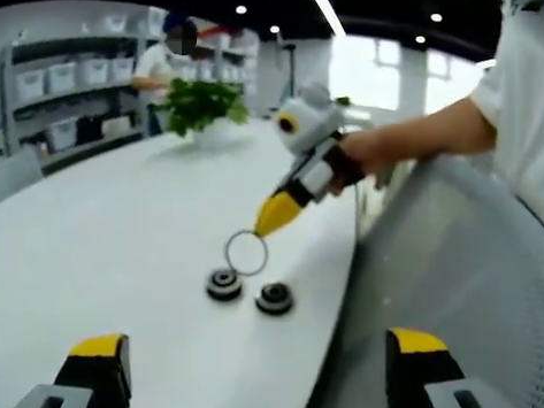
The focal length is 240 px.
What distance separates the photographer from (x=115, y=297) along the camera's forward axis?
245 mm

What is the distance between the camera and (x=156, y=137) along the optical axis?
128.7cm

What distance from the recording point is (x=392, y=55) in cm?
383.5

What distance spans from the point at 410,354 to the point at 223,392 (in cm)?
16.6

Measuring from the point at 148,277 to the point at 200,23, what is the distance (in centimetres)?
430.3

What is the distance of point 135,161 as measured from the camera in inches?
32.29

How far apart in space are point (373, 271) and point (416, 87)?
511.6 centimetres

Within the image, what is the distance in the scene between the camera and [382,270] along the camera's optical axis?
289 millimetres

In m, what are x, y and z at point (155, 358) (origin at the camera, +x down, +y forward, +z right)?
(0.148, 0.182, -0.110)

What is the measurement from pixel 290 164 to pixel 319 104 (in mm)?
490

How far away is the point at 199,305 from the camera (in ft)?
0.831

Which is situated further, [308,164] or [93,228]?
[93,228]

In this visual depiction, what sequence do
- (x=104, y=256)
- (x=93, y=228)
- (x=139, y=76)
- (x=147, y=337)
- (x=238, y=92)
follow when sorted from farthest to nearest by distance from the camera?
(x=139, y=76) → (x=238, y=92) → (x=93, y=228) → (x=104, y=256) → (x=147, y=337)

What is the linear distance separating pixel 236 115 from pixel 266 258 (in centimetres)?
72.0

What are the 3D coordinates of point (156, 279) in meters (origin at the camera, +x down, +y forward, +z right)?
(0.098, 0.283, -0.149)

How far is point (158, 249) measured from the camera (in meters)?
0.342

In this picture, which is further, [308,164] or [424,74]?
[424,74]

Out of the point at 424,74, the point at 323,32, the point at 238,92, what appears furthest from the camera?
the point at 323,32

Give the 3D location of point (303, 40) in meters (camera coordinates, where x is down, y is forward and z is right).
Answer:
(-3.580, 4.468, 0.746)

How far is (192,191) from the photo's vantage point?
1.797 feet

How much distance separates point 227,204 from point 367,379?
0.405 meters

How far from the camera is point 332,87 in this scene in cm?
458.2

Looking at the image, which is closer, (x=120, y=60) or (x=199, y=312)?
(x=199, y=312)
